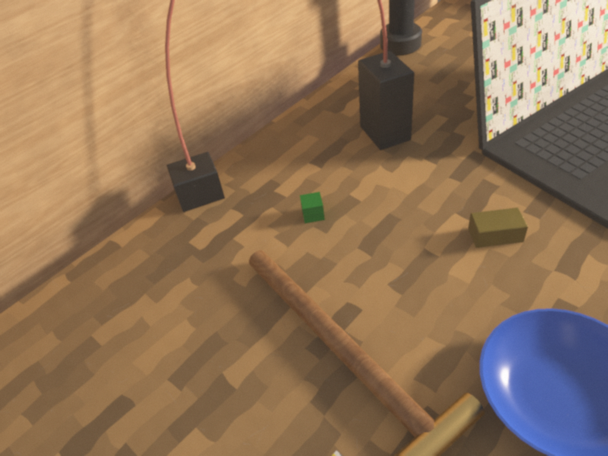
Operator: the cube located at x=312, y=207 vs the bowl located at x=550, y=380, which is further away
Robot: The cube.
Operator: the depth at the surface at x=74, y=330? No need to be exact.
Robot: About 66 cm.
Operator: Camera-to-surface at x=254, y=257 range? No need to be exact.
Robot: About 68 cm.
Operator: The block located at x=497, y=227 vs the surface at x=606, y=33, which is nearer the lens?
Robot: The block located at x=497, y=227.
